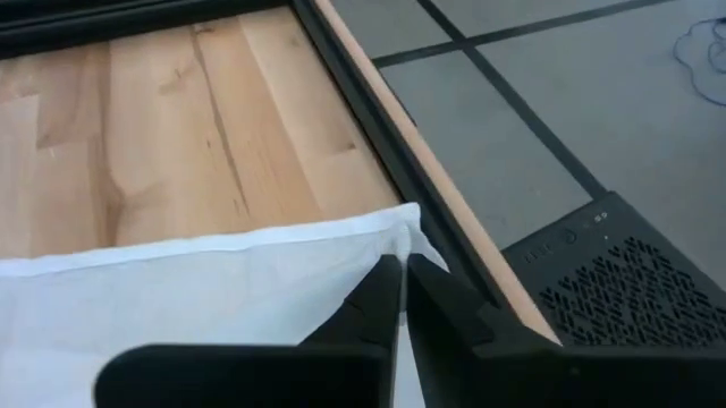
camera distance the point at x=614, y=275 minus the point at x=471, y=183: -828mm
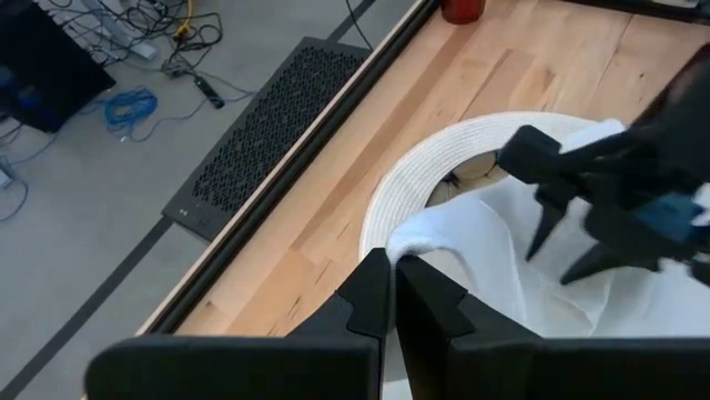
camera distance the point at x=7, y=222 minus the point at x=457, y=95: 1215mm
